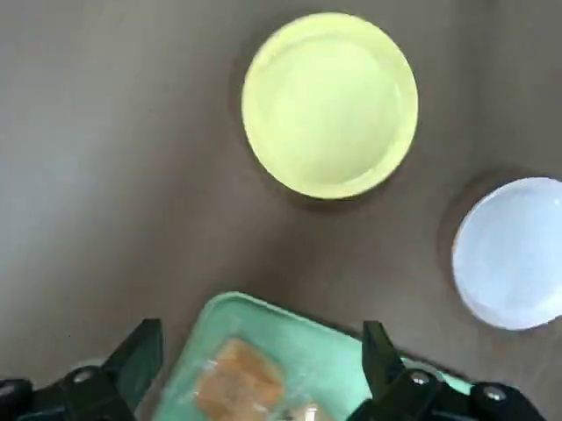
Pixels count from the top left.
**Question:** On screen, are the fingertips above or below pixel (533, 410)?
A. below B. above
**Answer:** B

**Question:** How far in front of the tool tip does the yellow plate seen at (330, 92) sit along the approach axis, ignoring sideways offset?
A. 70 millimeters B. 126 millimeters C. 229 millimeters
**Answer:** C

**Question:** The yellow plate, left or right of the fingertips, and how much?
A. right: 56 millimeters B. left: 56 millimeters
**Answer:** A

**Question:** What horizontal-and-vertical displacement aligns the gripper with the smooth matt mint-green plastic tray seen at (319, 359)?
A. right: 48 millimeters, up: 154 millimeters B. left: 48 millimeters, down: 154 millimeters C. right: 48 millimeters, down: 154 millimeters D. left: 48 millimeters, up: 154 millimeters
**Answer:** C

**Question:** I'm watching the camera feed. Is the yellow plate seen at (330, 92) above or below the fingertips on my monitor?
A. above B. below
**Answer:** A

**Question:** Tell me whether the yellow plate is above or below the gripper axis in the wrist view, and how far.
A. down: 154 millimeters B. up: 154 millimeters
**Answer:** B

